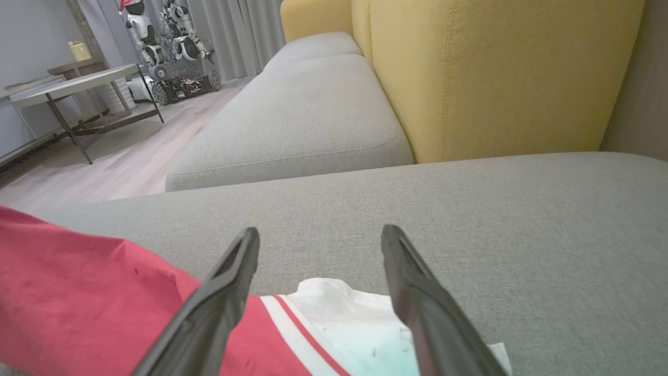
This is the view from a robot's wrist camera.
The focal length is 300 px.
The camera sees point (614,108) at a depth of fifty-three centimetres.
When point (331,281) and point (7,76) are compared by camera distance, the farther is point (7,76).
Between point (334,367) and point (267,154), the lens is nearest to point (334,367).
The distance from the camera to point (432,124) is fifty-eight centimetres.
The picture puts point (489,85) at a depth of fifty centimetres.
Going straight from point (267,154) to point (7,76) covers two hundred ninety-eight centimetres.
